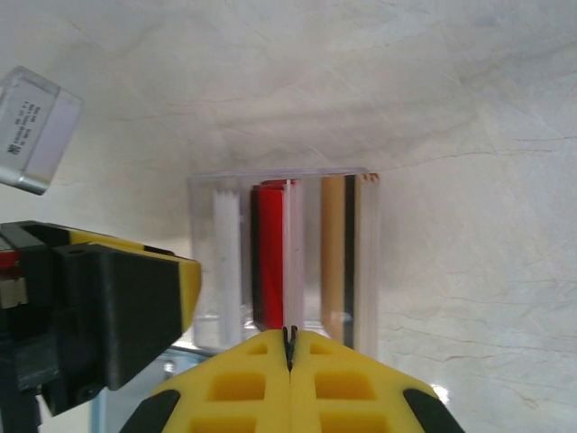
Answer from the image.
[request] distance camera point [467, 208]
No need to be exact.
[reply] That's 0.21 m.
[request] the depth at point [178, 281]? No need to be exact.
[reply] Somewhere near 0.16 m.
[request] depth of point [286, 376]
No need to be exact.
[reply] Approximately 0.07 m.
[request] Would point [87, 234] be more than 0.1 m from the camera in this shot? (Y/N)
[reply] Y
[request] If you measured from the camera, would point [493, 188] or point [121, 317] be closer?
[reply] Pretty sure it's point [121, 317].
[request] Let me check the distance from point [467, 208] to point [493, 188]. No need to be exact.
[reply] That's roughly 0.02 m.
